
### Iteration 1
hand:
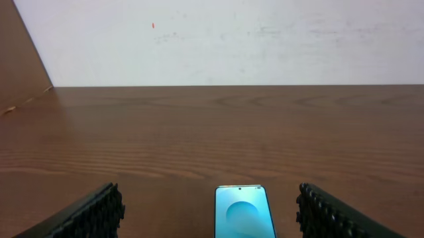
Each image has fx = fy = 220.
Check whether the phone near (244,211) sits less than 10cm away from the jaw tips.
No

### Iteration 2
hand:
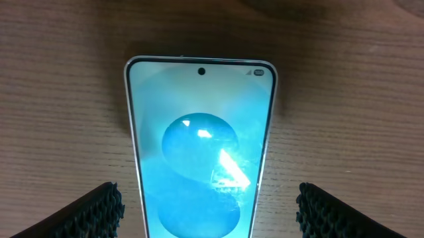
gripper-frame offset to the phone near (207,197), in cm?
Left: 0.3cm, then down: 2.5cm, then forward: 2.2cm

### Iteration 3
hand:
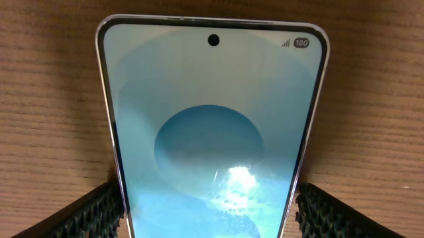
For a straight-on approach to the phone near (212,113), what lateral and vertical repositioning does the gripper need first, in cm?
Right: 0.0cm, then up: 4.1cm

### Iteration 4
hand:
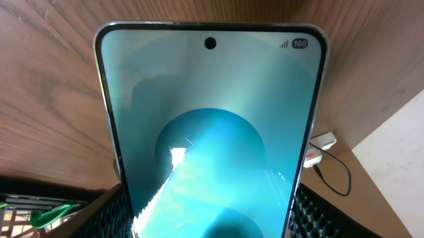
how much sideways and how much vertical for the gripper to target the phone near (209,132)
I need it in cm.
Left: 0.1cm, then up: 3.5cm

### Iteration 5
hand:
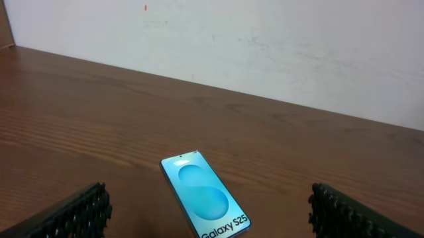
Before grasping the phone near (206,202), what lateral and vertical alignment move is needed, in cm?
Left: 0.9cm, then down: 14.4cm
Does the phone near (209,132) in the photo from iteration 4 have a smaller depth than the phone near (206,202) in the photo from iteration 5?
Yes
